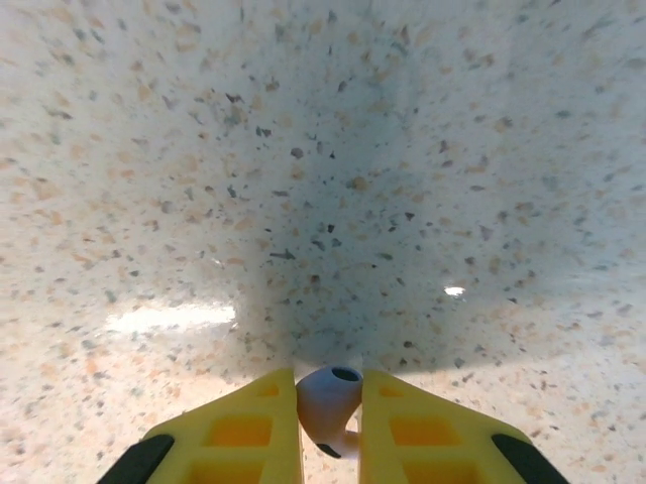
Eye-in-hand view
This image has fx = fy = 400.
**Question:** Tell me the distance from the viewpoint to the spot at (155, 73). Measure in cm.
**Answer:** 7.4 cm

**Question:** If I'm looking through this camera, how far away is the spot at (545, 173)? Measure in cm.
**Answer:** 8.1 cm

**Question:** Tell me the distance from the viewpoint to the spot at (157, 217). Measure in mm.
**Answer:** 84 mm

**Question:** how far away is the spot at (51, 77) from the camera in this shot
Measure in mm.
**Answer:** 74 mm

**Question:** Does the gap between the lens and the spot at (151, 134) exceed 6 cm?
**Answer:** yes

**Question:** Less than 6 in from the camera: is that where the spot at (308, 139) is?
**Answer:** yes

